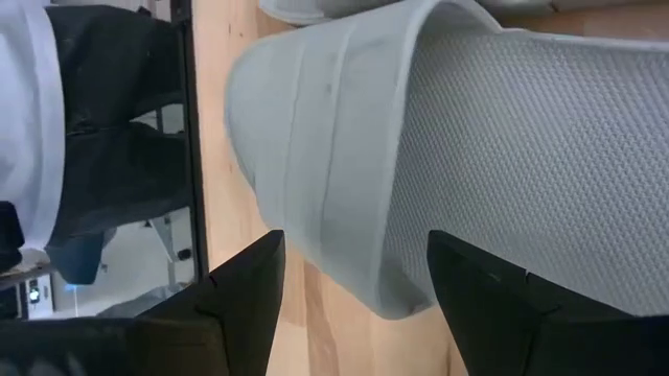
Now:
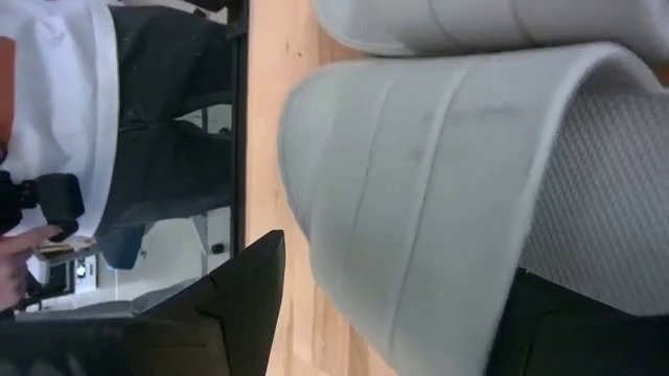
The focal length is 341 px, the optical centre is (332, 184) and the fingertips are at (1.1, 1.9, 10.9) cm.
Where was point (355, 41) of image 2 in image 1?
[286, 13]
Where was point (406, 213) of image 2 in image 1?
[323, 135]
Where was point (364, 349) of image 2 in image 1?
[318, 290]
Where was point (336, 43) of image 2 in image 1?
[270, 18]
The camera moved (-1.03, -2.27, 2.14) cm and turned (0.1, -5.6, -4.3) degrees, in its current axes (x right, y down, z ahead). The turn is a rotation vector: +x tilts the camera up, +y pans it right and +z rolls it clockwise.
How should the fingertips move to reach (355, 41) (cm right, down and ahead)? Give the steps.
Same point in image 1: (286, 13)
Lens distortion: small
Corrected for the turn = (286, 13) rotated by (-0.1, 5.6, 4.3) degrees = (332, 13)
Parallax in y = 13 − 41 = -28 px
Pixels from centre = 13 − 184 = -171 px
Depth = (focal length × move down − pixels from centre × move ahead) ÷ parallax = (341 × (-2.27) − (-171) × 2.14) ÷ (-28) = (-774.07 − (-365.94)) ÷ (-28) = -408.13 ÷ (-28) = 14.6 cm
Right of the camera = (x − centre x) × depth ÷ focal length = (355 − 332) × 14.6 ÷ 341 = 1.0 cm
Down from the camera = (y − centre y) × depth ÷ focal length = (41 − 184) × 14.6 ÷ 341 = -6.1 cm
From the fingertips = (right, down, depth) − fingertips = (1.0, -6.1, 14.6) − (1.1, 1.9, 10.9) = (-0.1, -8.0, 3.7) cm
Would the fingertips close on that exact spot? no
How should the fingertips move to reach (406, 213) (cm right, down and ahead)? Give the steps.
Same point in image 1: (323, 135)
Lens distortion: small
Corrected for the turn = (323, 135) rotated by (-0.1, 5.6, 4.3) degrees = (360, 136)
Parallax in y = 136 − 213 = -77 px
Pixels from centre = 136 − 184 = -48 px
Depth = (focal length × move down − pixels from centre × move ahead) ÷ parallax = (341 × (-2.27) − (-48) × 2.14) ÷ (-77) = (-774.07 − (-102.72)) ÷ (-77) = -671.35 ÷ (-77) = 8.7 cm
Right of the camera = (x − centre x) × depth ÷ focal length = (406 − 332) × 8.7 ÷ 341 = 1.9 cm
Down from the camera = (y − centre y) × depth ÷ focal length = (213 − 184) × 8.7 ÷ 341 = 0.7 cm
From the fingertips = (right, down, depth) − fingertips = (1.9, 0.7, 8.7) − (1.1, 1.9, 10.9) = (0.8, -1.2, -2.2) cm
Would the fingertips close on that exact spot? no
